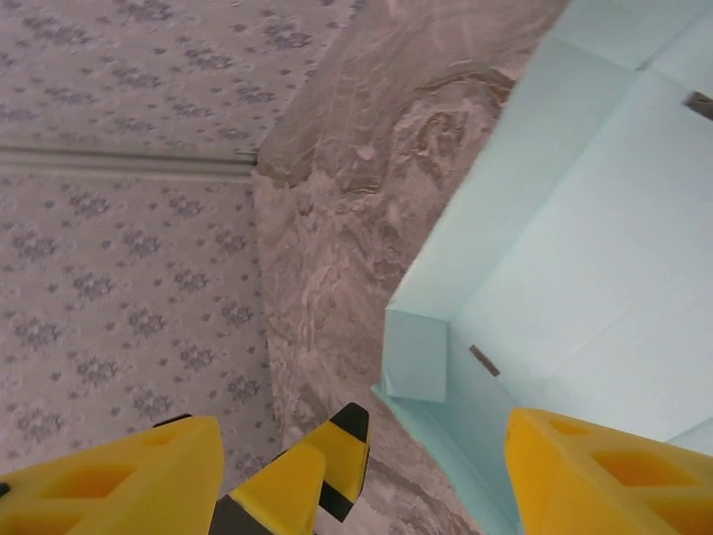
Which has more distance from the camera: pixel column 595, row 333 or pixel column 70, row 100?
pixel column 70, row 100
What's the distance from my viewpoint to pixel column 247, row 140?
approx. 655 millimetres
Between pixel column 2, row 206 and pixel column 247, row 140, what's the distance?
approx. 332 millimetres
